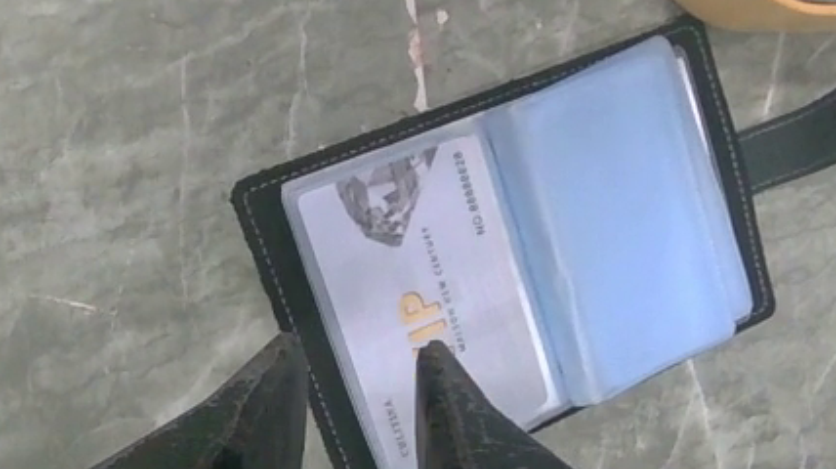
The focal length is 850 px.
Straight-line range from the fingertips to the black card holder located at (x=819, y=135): 21.3 cm.
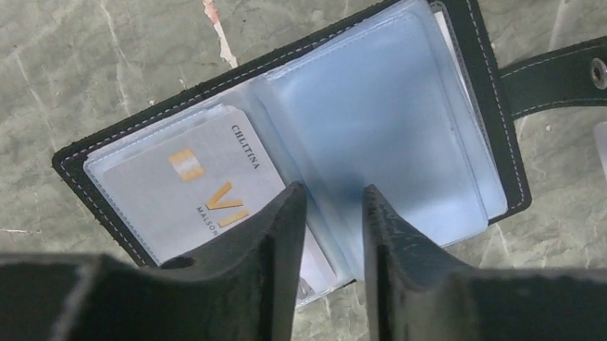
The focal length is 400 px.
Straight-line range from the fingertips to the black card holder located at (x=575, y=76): 9.2 cm.
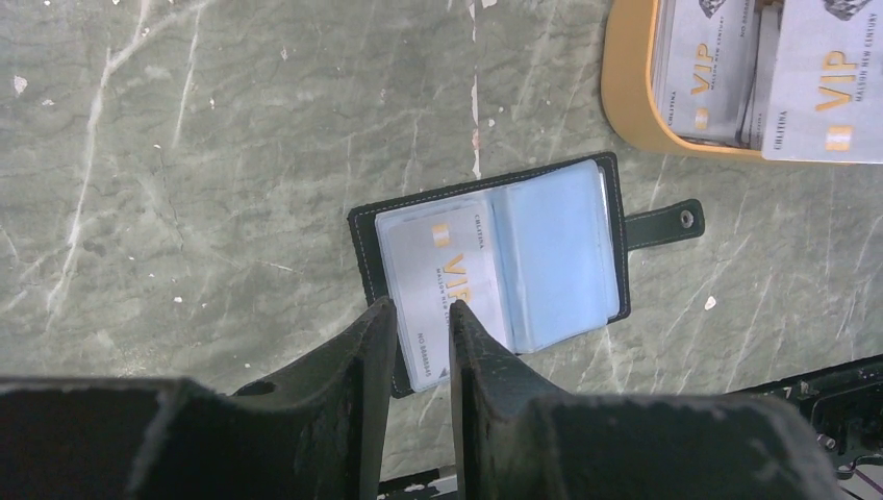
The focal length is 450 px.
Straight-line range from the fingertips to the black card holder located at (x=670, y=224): 20.6 cm.
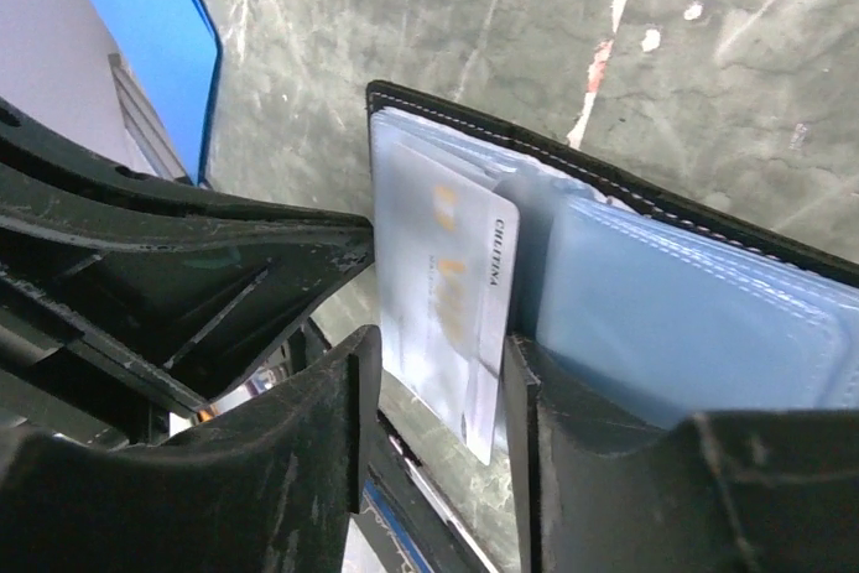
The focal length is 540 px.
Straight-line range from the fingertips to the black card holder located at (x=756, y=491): 11.9 cm.
